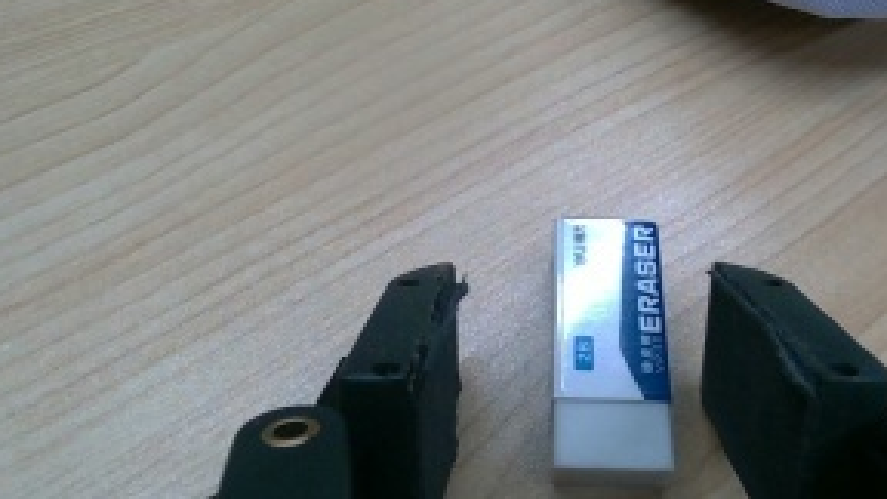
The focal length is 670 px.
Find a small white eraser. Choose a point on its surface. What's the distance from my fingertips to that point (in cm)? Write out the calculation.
Where the fingertips would meet: pixel (574, 325), depth ≈ 11.4 cm
Small white eraser: pixel (614, 448), depth ≈ 9.7 cm
Forward = object depth - fingertip depth = 9.7 - 11.4 = -1.7 cm
Right of the fingertips ≈ 0.4 cm
Down from the fingertips ≈ 1.7 cm
Distance = √(forward² + right² + down²) = √((-1.7)² + 0.4² + 1.7²) = 2.4 cm
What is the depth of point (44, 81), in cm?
14.9
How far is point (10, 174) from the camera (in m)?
0.135
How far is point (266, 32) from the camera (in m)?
0.157
